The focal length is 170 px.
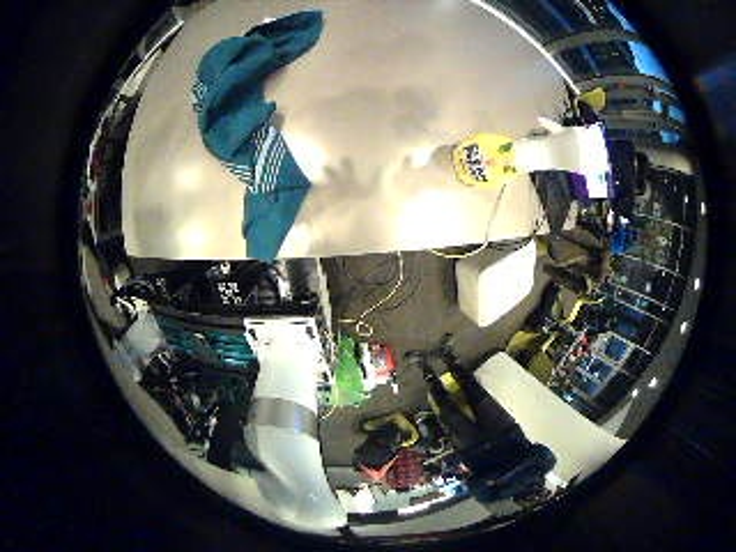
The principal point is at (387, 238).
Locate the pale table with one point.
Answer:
(392,70)

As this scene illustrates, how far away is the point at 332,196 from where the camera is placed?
28.9cm

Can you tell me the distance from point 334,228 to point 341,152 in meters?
0.135

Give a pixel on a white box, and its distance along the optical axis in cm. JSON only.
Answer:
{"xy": [495, 281], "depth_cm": 96.8}

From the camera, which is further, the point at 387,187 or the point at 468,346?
the point at 468,346

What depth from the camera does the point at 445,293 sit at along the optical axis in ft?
4.277

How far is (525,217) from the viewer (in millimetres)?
456

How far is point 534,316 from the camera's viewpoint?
1992 mm

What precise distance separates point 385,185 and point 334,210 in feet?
0.337

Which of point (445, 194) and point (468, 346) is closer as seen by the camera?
point (445, 194)

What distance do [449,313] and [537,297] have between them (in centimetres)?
169.1

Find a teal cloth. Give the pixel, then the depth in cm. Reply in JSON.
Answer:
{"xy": [254, 127], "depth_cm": 18.1}

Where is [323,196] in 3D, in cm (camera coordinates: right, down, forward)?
(-11.9, -6.1, 28.4)

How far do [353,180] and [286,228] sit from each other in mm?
143

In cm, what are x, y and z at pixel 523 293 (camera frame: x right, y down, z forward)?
(105.7, 49.4, 112.3)

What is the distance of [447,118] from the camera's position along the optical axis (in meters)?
0.325

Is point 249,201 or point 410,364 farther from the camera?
point 410,364

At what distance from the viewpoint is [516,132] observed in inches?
15.40

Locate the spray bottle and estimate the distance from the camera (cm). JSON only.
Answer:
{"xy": [523, 155], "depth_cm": 19.5}

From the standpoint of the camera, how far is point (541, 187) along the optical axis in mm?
442

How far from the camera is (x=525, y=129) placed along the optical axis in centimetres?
40.3
